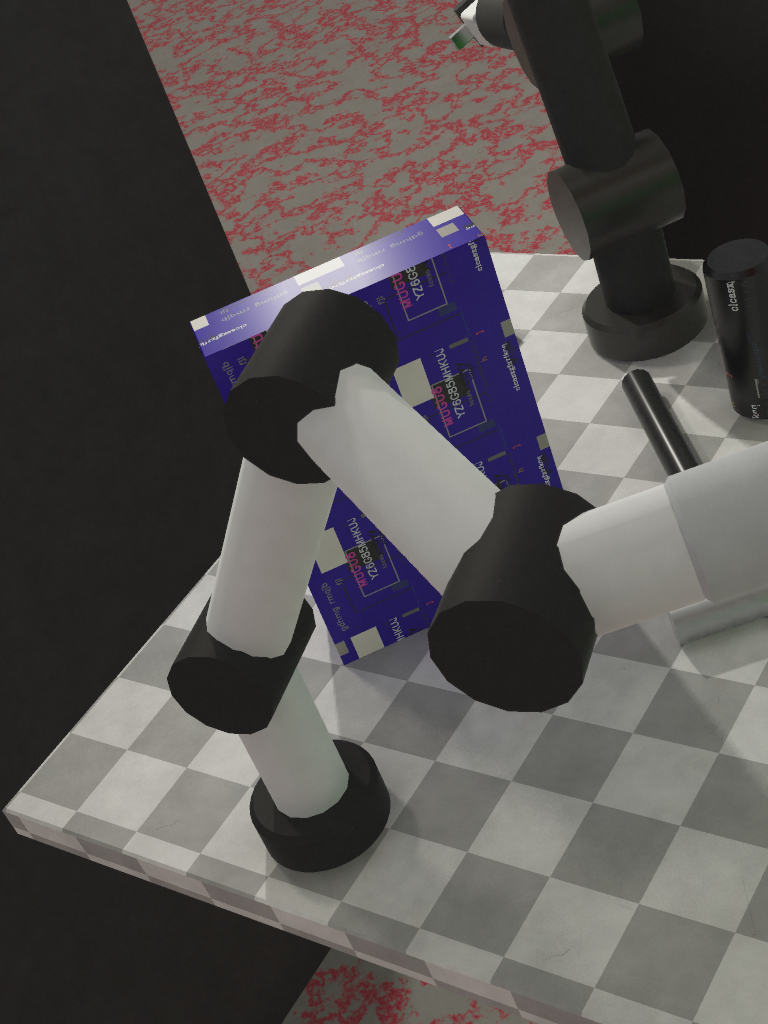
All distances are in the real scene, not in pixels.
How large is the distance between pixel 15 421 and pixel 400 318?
2.154 ft

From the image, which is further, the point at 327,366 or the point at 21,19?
the point at 21,19

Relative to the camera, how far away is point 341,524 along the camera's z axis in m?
1.072

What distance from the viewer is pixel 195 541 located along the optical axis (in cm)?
177.5

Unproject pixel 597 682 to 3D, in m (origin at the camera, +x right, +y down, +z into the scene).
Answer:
(0.142, 0.113, 1.048)

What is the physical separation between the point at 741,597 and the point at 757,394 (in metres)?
0.219

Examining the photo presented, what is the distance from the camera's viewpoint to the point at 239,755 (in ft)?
3.610

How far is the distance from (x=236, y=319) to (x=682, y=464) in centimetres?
35.9

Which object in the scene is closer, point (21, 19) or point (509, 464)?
point (509, 464)

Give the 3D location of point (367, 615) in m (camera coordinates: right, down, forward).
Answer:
(-0.012, 0.074, 1.120)

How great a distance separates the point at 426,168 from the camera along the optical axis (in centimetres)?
382.1

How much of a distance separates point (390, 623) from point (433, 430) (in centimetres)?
42.7

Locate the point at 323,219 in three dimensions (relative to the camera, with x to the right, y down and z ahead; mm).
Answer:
(-145, -702, 3780)

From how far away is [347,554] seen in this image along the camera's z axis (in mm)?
1087

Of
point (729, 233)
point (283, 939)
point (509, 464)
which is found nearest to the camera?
point (509, 464)

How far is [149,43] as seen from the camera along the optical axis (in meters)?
5.184

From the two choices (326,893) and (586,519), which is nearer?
(586,519)

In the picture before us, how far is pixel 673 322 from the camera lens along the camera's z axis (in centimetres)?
129.4

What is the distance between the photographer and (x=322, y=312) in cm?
76.2

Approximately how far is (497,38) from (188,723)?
2.093 ft

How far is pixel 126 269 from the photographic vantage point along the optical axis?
64.41 inches

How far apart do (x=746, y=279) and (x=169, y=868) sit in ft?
1.885

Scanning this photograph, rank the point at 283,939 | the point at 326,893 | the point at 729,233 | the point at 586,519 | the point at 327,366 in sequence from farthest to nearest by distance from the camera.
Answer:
the point at 283,939, the point at 729,233, the point at 326,893, the point at 327,366, the point at 586,519
